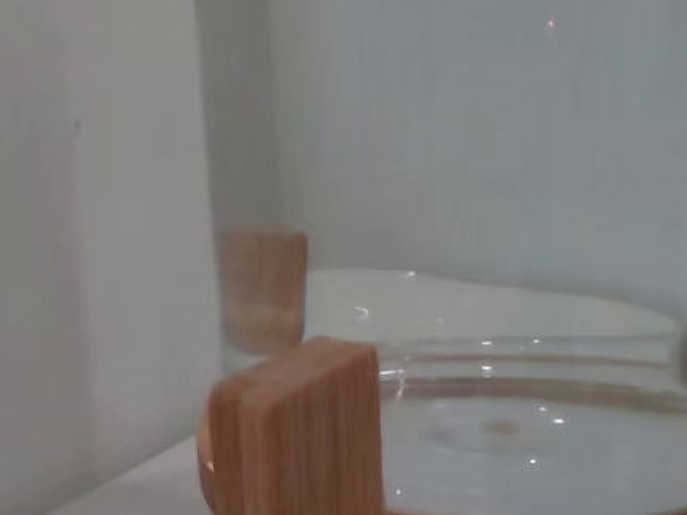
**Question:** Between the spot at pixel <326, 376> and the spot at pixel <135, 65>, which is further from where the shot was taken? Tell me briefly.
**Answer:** The spot at pixel <135, 65> is further.

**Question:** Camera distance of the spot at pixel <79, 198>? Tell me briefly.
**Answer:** The spot at pixel <79, 198> sits about 424 mm away.

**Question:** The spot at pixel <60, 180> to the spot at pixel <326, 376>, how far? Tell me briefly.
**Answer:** Approximately 277 mm.

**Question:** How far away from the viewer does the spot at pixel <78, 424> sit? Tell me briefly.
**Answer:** It's 439 mm away.

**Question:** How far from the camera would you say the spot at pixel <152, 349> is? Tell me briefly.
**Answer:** It's about 469 mm away.

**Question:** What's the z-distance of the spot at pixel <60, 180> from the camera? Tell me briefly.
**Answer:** 415 mm or so.

